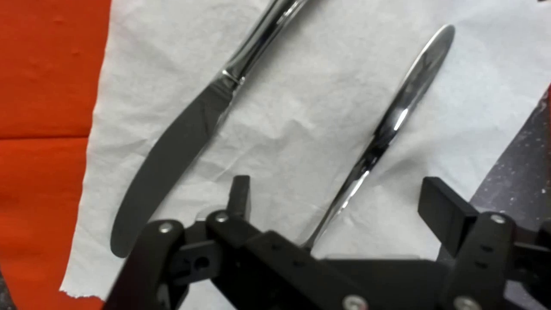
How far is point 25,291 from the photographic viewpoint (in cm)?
21.0

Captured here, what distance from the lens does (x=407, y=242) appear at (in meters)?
0.18

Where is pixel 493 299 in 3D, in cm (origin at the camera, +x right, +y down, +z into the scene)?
(4.8, 3.2, 7.1)

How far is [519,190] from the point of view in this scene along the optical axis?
16.5 cm

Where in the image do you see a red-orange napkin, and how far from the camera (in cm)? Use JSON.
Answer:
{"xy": [42, 181], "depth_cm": 18.1}

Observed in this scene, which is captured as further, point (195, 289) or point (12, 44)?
point (195, 289)

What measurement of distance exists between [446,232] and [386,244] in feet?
0.16

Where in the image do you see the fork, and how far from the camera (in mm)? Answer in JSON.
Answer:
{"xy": [383, 133], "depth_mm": 159}

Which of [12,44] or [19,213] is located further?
[19,213]

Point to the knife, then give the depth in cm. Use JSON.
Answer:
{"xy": [210, 107], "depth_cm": 15.8}

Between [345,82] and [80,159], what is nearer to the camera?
[345,82]

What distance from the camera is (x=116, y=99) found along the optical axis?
0.16 metres

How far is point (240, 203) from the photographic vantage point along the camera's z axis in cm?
12.6

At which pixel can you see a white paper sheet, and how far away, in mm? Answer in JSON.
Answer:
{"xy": [280, 150], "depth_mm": 166}

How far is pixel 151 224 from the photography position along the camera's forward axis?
0.349 feet

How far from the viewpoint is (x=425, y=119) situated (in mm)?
156

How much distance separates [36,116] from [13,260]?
102 mm

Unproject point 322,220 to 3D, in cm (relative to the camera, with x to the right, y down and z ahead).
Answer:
(2.5, 3.6, 17.7)

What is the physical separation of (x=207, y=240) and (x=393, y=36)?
11.9cm

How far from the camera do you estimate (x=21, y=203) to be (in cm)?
18.8

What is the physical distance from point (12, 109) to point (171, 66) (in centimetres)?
9.2
